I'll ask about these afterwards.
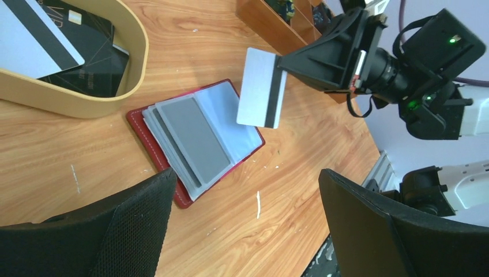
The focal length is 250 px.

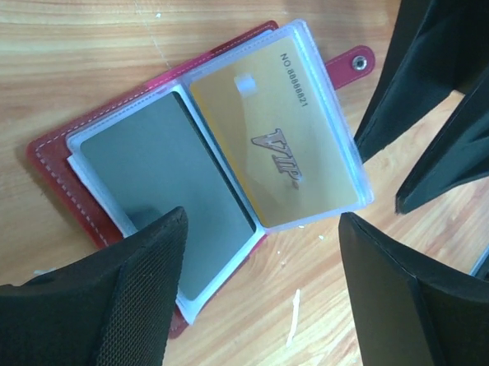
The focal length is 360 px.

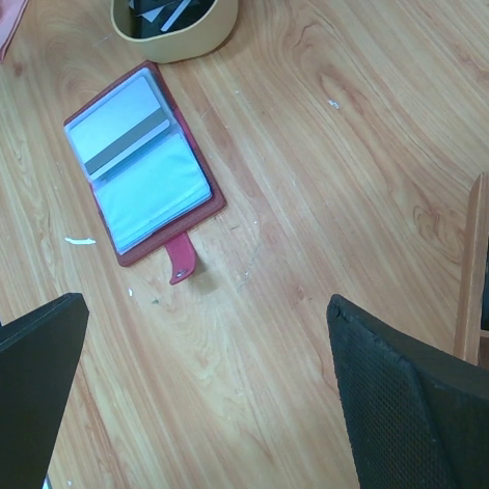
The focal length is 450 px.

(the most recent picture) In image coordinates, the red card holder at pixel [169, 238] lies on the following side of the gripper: left.
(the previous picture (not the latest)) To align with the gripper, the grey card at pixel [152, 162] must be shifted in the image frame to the right.
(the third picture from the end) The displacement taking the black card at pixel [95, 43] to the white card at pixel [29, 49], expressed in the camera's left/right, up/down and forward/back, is 23 millimetres left, 18 millimetres down and 36 millimetres back.
